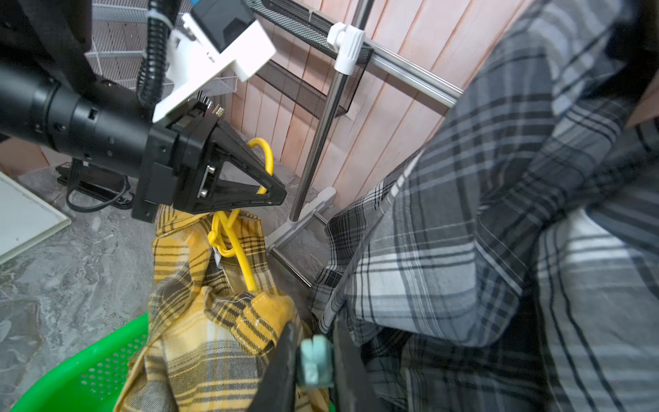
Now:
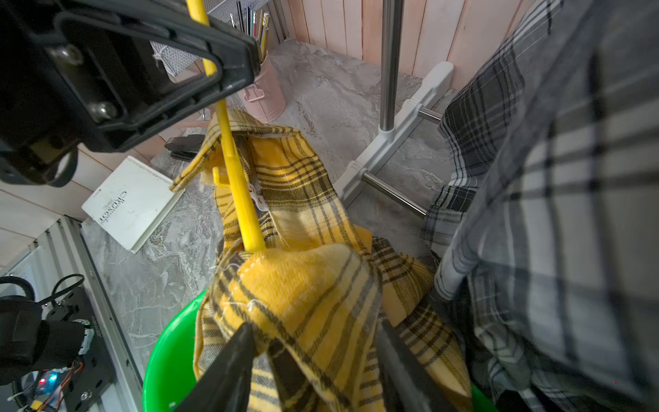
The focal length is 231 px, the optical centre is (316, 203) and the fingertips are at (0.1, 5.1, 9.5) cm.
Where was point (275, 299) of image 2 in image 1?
[271, 319]
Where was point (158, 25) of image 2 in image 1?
[244, 163]
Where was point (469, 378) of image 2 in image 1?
[331, 402]
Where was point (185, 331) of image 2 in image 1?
[69, 382]
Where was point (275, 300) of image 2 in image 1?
[271, 319]
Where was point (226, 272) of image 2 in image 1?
[237, 303]
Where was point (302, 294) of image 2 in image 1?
[282, 318]
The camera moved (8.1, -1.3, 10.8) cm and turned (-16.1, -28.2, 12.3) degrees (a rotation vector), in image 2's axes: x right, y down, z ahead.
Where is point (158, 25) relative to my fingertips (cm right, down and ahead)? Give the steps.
Same point in image 1: (244, 163)
Lens distortion: small
Without the rotation = (244, 163) rotated by (16.1, 28.2, -12.3) degrees = (345, 98)
Parallax in x = 345 - 158 = 187 px
Pixels from centre = 345 - 316 = 29 px
Depth = (focal length * move right - pixels from centre * move ahead) / parallax = (231 * 8.1 - 29 * 10.8) / 187 = (1871.1 - 313.2) / 187 = 1557.9 / 187 = 8.3 cm
Right of the camera ≈ -5.7 cm
Down from the camera ≈ -6.0 cm
From the fingertips = (right, down, depth) - fingertips = (-5.7, -6.0, 8.3) - (0.1, 5.1, 9.5) = (-5.8, -11.1, -1.2) cm
Between the fingers? no
